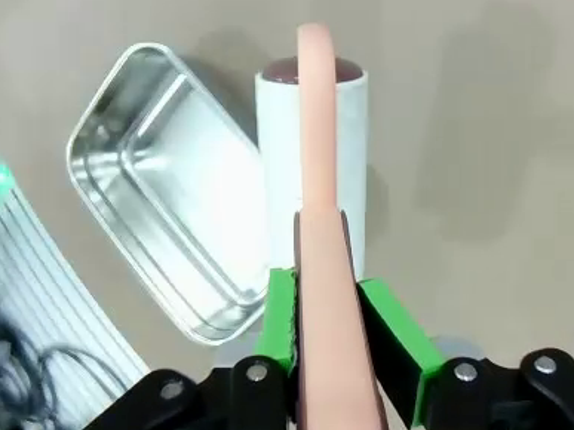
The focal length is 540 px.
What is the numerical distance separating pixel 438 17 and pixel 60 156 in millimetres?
342

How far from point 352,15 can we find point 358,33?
0.01 m

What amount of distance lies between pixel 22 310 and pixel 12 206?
162 millimetres

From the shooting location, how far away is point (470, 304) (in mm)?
324

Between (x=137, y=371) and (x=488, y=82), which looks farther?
(x=137, y=371)

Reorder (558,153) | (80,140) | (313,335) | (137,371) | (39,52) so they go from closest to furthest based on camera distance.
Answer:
(313,335), (558,153), (80,140), (39,52), (137,371)

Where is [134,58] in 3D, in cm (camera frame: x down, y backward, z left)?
(-10.1, -33.6, 10.3)

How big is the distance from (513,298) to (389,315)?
215mm

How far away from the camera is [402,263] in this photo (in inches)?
13.32

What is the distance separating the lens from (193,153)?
1.282 feet

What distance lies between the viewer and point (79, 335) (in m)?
0.71

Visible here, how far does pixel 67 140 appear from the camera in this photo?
17.63 inches

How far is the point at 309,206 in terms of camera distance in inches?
6.76

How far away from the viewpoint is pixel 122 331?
45.8 centimetres

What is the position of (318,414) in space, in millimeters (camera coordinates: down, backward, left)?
(41, -105, -6)

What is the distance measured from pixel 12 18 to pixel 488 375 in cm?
52.5

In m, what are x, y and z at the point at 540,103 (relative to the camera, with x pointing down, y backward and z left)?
(-0.064, -0.284, -0.148)

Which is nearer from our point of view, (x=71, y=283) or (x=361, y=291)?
(x=361, y=291)

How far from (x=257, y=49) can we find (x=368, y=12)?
0.268 feet

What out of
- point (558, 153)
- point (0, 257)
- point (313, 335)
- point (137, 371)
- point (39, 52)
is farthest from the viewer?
point (0, 257)

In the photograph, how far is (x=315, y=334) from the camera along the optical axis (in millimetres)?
125

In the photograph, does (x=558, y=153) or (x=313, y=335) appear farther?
(x=558, y=153)

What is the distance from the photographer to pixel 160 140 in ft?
1.32
